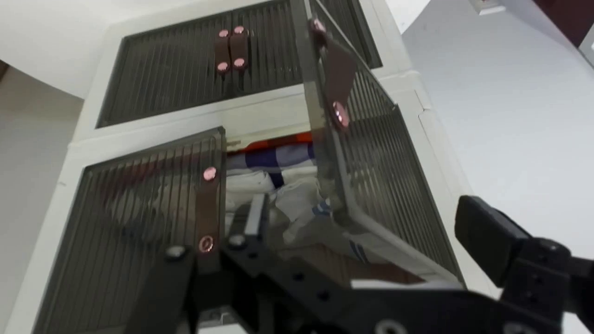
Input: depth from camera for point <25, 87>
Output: 116.4 cm
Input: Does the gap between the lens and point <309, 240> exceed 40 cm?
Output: Yes
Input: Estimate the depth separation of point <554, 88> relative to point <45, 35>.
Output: 16.2 cm
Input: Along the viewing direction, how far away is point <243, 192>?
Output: 49.5 cm
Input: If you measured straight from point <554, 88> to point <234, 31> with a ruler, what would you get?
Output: 70.8 cm
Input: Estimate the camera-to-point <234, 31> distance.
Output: 51.8 cm
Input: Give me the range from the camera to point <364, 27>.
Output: 45.9 cm
